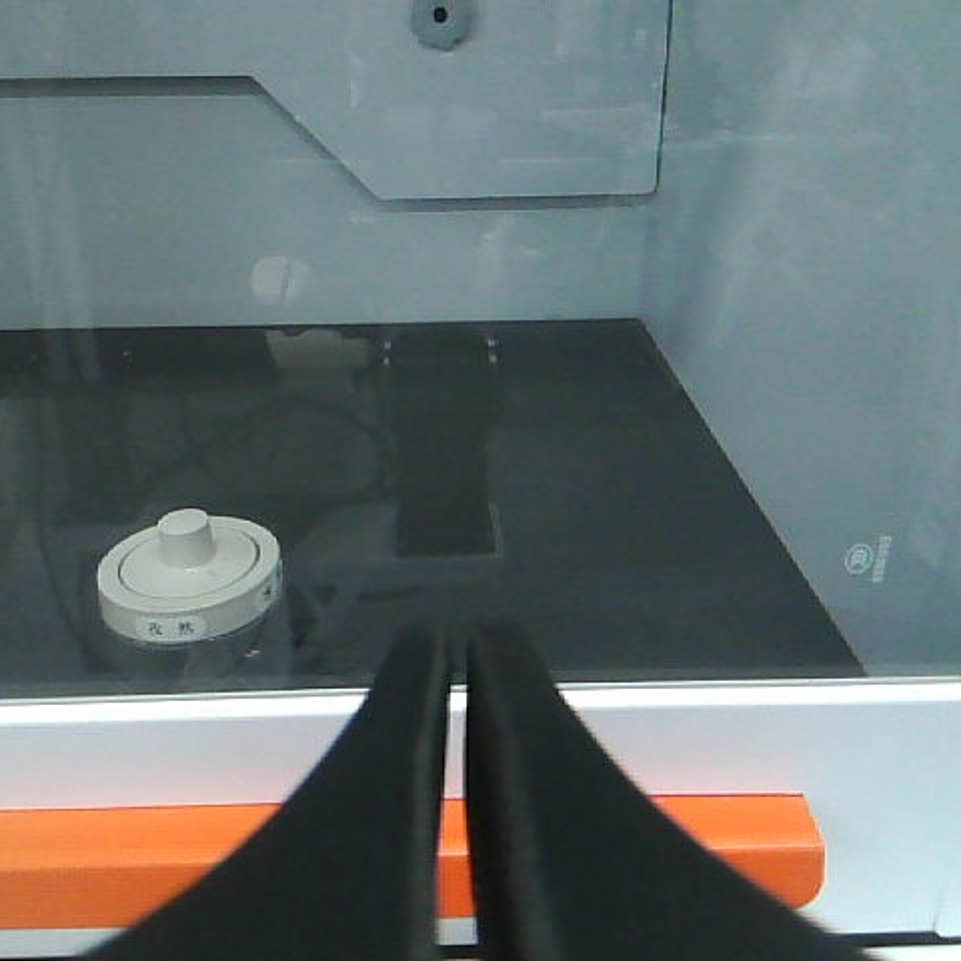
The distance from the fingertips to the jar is 34.0 cm.
